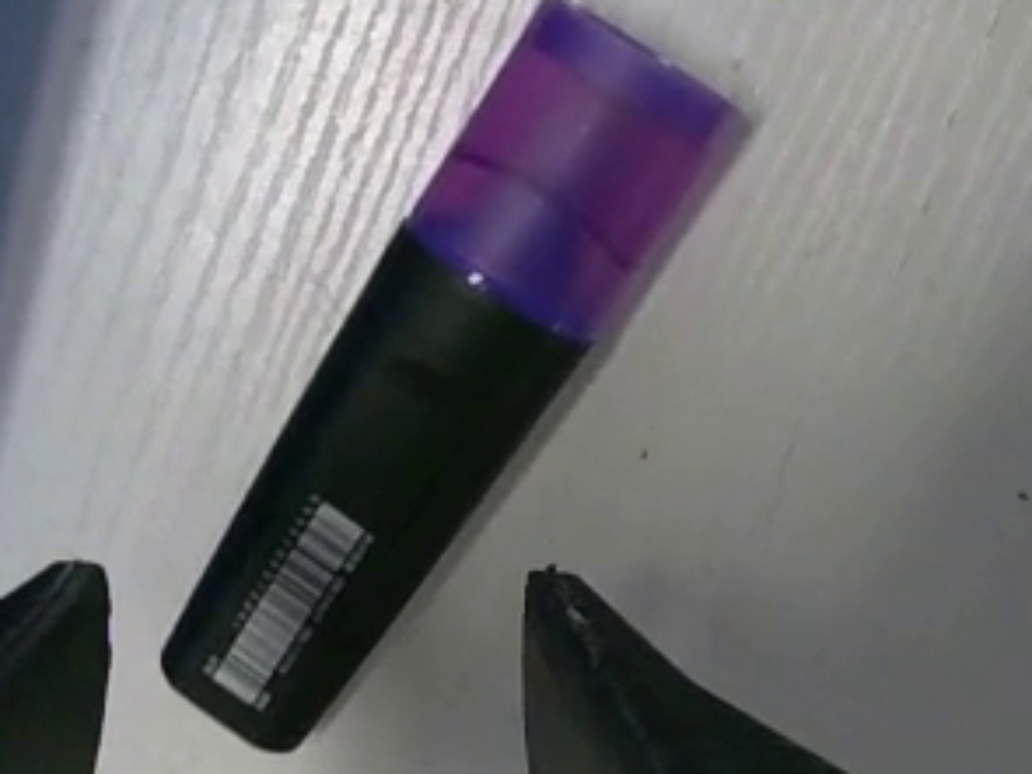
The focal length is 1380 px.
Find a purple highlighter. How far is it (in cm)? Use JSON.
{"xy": [582, 159], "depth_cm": 15.6}
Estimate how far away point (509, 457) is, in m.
0.174
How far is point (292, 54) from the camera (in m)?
0.178
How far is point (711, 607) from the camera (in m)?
0.180
